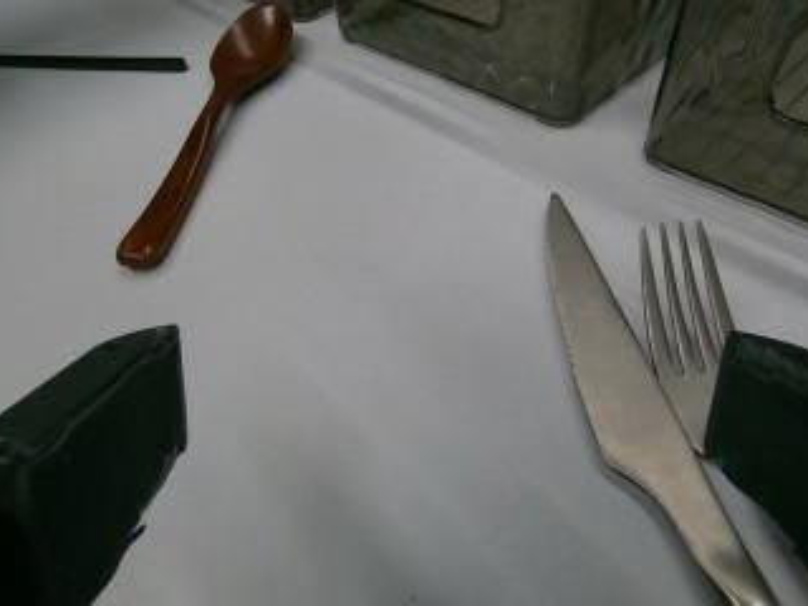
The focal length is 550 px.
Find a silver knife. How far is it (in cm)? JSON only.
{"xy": [647, 450], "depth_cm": 13.0}
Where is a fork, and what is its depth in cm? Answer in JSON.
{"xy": [685, 349], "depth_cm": 14.8}
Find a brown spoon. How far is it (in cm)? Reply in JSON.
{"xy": [253, 46], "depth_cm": 26.9}
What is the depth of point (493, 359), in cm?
15.5
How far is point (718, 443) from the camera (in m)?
0.08
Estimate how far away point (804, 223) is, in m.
0.17
